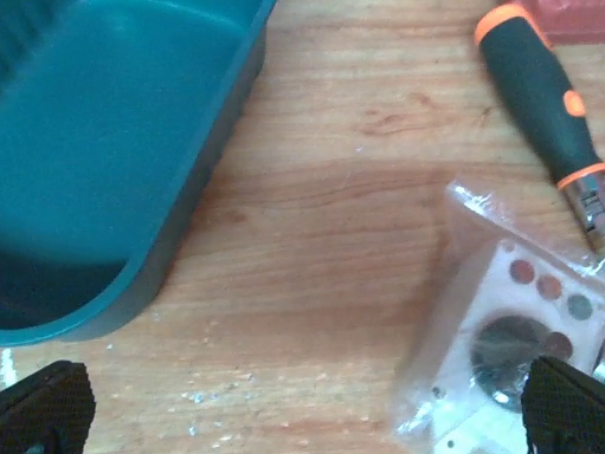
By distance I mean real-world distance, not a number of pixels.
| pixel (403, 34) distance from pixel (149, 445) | 11.4 inches |
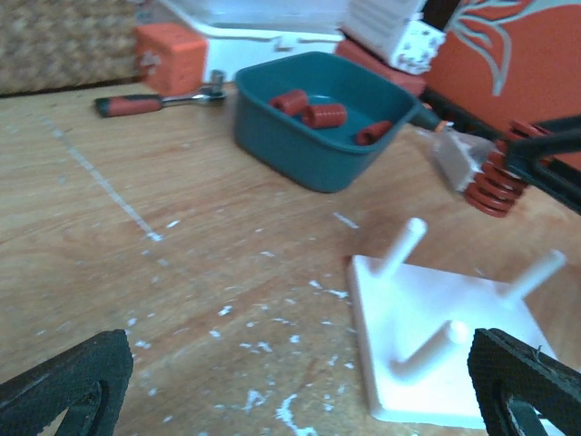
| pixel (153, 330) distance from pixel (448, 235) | 11.8 inches |
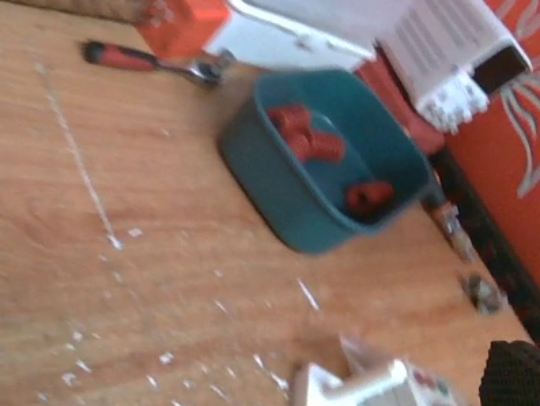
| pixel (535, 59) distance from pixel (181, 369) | 27.3 inches |
